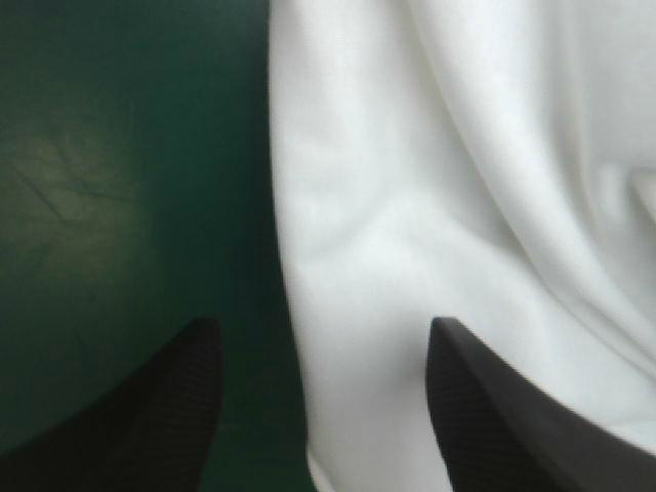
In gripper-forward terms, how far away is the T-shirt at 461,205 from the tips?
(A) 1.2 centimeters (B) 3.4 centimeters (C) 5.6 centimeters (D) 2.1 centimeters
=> B
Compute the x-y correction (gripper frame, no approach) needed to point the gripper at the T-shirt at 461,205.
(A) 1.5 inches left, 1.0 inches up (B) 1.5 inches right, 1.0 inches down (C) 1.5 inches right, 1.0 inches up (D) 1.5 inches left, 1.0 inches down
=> C
